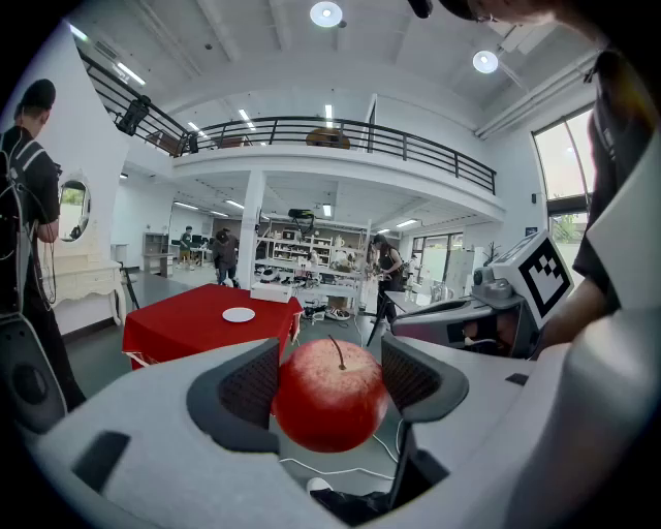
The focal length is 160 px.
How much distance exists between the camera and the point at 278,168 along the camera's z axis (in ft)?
7.84

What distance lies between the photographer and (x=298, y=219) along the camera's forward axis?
2616 mm

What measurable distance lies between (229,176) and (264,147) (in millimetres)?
1149

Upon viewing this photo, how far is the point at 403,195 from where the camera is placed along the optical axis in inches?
131.55

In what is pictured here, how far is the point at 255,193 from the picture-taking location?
8.036 feet

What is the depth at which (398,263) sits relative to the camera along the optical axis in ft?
7.00

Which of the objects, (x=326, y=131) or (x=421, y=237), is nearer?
(x=326, y=131)

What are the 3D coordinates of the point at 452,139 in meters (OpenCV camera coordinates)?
(2.820, -2.839, 2.479)

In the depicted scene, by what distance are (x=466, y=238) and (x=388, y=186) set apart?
10.196ft

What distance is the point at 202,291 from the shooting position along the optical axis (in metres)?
0.86

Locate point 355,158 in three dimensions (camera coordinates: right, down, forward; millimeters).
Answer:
(411, -1717, 2277)

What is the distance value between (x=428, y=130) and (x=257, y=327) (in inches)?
175.81

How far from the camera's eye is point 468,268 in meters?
3.14

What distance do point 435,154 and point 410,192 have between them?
1.23 metres

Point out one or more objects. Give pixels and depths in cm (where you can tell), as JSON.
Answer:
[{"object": "white plate", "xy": [239, 314], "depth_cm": 68.4}, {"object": "red apple", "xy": [331, 394]}]

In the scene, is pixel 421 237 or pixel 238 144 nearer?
pixel 238 144

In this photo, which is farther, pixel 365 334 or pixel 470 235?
pixel 470 235

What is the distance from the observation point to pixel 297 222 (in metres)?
2.64
